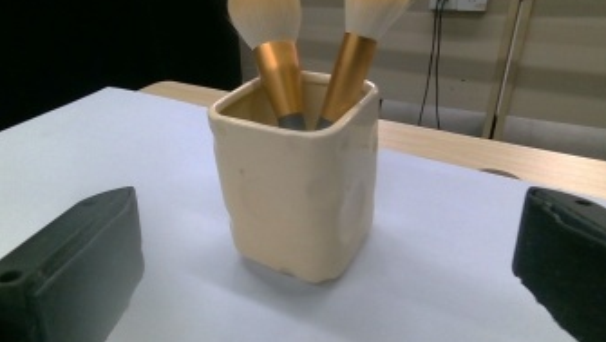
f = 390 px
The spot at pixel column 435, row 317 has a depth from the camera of 22.3 centimetres.
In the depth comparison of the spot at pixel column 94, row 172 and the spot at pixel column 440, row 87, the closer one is the spot at pixel column 94, row 172.
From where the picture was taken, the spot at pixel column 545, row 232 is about 8.0 centimetres away.
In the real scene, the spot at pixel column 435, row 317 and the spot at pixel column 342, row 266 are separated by 5.9 centimetres, point to point.
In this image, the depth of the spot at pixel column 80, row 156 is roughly 41.0 centimetres.
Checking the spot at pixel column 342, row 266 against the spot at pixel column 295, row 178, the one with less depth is the spot at pixel column 295, row 178.
